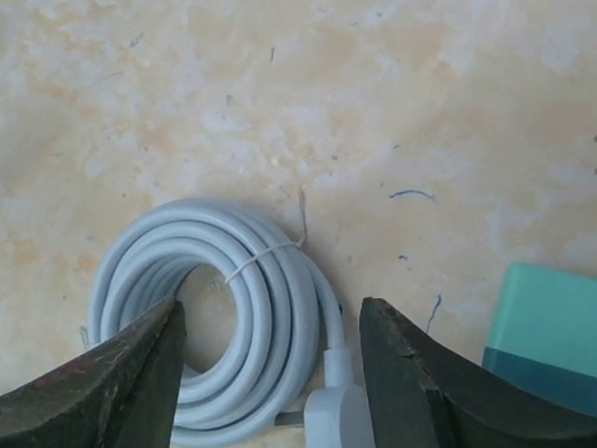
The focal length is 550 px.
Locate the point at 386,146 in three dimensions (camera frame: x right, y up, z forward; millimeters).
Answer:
(39, 34, 248)

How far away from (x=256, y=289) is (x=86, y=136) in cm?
16.8

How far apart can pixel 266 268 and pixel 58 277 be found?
0.153 metres

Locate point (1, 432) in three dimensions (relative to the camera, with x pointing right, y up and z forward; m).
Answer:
(-0.034, -0.024, 0.061)

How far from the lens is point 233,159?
0.278 metres

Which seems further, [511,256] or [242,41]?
[242,41]

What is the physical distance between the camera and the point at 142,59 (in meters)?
0.314

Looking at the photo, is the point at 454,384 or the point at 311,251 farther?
the point at 311,251

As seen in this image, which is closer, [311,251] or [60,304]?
[311,251]

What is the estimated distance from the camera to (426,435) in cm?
8.3

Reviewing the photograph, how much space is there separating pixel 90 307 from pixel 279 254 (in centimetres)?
9.0

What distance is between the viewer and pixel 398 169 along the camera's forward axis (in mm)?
244

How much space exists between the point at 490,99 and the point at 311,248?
100mm

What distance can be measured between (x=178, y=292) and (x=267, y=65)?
12.2 centimetres

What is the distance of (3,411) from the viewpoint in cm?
7.4

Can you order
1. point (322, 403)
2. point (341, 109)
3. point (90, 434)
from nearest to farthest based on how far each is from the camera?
1. point (90, 434)
2. point (322, 403)
3. point (341, 109)

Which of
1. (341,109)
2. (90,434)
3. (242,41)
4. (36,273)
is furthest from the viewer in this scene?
(36,273)

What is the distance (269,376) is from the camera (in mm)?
214

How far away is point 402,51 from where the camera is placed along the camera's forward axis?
0.254 m

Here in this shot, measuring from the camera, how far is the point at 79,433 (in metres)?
0.070

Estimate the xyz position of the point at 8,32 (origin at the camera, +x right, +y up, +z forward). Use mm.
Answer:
(-193, 127, 365)

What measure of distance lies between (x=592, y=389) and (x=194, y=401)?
0.143 meters

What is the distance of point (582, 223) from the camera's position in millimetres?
212
